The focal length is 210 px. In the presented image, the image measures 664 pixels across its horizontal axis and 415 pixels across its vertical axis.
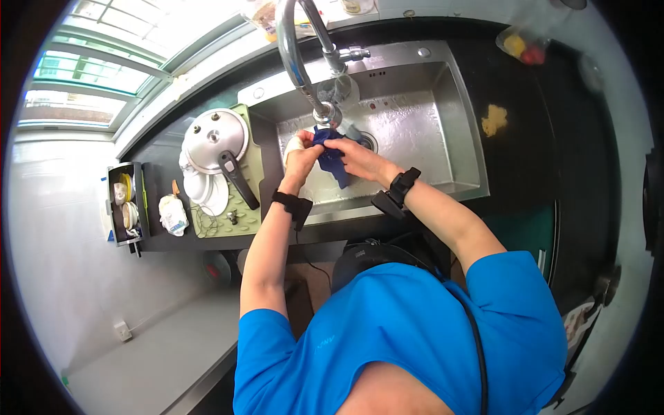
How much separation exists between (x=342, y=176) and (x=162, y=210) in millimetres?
718

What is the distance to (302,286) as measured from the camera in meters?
1.46

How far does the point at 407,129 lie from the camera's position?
0.66 metres

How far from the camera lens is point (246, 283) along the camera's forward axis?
31.9 centimetres

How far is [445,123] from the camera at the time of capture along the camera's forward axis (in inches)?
23.85

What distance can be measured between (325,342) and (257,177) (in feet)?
1.57

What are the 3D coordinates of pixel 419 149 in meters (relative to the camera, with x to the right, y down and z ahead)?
(0.278, -0.182, 0.660)

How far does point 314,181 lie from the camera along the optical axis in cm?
74.5

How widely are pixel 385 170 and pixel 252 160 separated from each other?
0.38 metres

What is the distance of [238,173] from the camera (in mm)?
531

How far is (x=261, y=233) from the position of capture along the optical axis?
1.190 ft

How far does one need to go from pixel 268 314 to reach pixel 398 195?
30.6 cm

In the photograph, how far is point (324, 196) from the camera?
2.435 feet

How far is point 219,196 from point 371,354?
60.2 centimetres

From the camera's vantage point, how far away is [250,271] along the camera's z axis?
32.8 cm

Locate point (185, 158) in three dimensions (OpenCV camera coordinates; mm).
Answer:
(-458, -137, 515)

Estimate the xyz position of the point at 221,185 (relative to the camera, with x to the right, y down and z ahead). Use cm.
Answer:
(-35.7, -5.8, 59.0)
